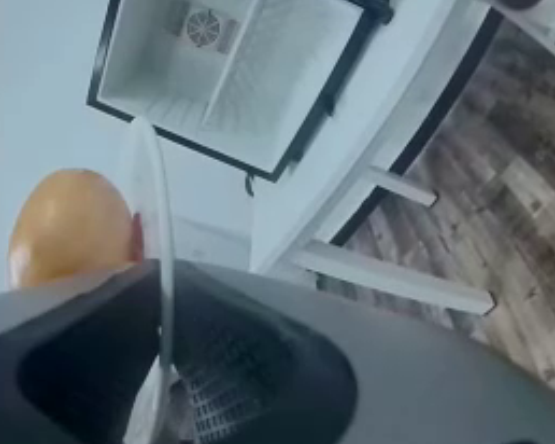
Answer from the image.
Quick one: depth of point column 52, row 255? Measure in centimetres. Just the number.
12.0
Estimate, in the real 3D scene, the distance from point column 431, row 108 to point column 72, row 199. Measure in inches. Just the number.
57.6
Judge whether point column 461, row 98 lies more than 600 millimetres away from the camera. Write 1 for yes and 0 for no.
1
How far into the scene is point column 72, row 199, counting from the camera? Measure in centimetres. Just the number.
12.2
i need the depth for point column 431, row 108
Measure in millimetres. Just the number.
1316
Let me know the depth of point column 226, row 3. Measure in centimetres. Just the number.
62.4
